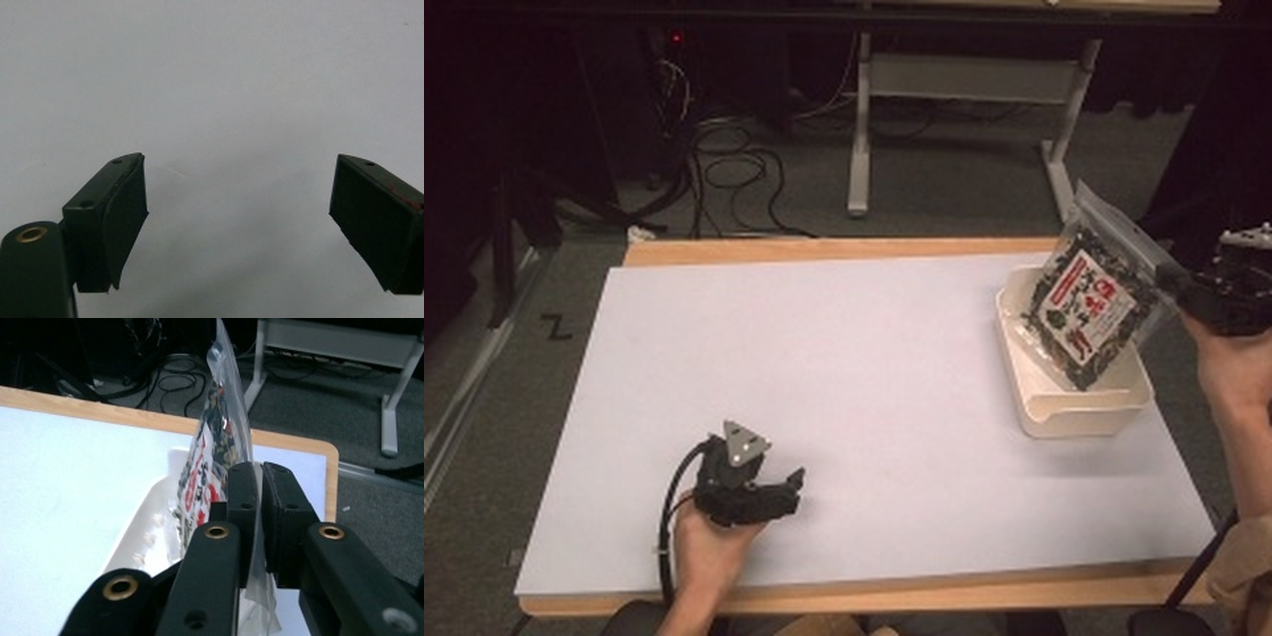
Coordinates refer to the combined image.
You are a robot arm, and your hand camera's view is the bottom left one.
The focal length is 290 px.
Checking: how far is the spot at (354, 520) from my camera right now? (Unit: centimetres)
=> 105.3cm.
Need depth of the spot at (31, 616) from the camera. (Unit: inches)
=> 11.3in.
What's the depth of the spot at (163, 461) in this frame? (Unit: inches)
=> 16.3in.
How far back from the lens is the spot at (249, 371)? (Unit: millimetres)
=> 1759mm.
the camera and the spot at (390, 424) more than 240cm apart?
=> Nope.
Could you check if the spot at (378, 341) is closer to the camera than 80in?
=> Yep.
